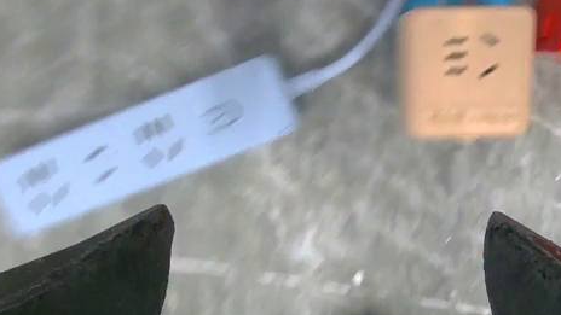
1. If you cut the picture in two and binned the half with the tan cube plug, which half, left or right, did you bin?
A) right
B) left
A
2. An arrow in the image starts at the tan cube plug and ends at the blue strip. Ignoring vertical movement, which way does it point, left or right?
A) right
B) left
B
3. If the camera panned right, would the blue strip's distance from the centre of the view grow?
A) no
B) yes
B
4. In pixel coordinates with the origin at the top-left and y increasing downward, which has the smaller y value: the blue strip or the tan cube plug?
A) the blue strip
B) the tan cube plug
B
